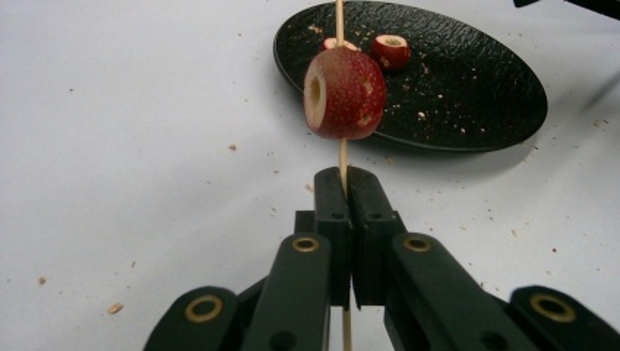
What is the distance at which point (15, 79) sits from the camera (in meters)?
0.21

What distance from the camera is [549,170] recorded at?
213 millimetres

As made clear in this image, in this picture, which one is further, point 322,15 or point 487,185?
point 322,15

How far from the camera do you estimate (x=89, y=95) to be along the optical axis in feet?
0.69

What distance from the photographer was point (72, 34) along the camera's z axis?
0.26 m

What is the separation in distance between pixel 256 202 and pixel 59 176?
10.6cm

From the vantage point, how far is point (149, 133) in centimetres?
19.4

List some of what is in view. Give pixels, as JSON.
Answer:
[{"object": "skewer", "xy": [338, 22]}]

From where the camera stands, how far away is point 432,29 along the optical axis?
30.2 centimetres

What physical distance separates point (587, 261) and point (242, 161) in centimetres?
19.7

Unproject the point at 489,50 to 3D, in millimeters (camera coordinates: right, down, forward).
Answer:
(159, -112, 281)

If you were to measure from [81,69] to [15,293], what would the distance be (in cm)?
16.7

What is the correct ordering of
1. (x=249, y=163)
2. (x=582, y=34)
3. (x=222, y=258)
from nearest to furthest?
(x=222, y=258), (x=249, y=163), (x=582, y=34)

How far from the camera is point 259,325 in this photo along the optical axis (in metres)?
0.05

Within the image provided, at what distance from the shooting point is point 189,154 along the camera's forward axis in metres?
0.19

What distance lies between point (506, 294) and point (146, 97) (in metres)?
0.24

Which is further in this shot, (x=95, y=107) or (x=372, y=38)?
(x=372, y=38)

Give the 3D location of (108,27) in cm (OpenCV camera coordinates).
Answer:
(-17.3, -12.8, 27.1)
